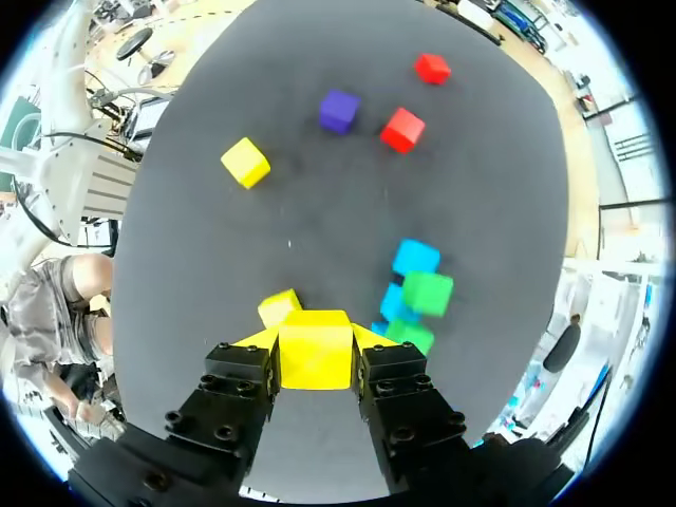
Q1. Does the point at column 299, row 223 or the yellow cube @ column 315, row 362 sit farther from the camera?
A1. point at column 299, row 223

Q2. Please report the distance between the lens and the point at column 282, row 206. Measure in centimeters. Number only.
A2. 20.4

